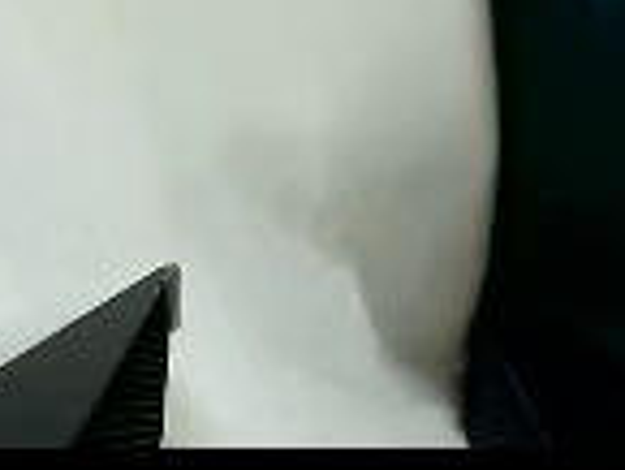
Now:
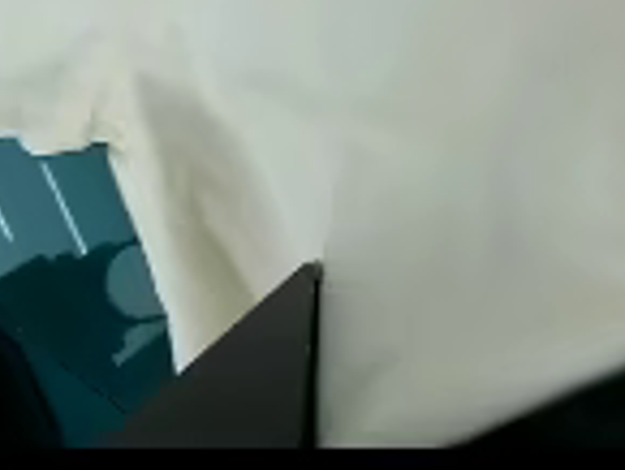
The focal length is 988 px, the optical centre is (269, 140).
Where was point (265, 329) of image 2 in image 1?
on the gripper
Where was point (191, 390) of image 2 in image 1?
on the gripper
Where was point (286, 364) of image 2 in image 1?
on the gripper
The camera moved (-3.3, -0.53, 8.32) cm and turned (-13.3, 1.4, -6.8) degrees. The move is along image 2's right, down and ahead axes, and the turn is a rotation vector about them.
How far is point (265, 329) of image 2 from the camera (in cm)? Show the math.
In image 1: it moves with the camera, so can't triangulate
Depth ~ 13.6 cm
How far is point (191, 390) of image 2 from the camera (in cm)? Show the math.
In image 1: it moves with the camera, so can't triangulate
Depth ~ 11.7 cm
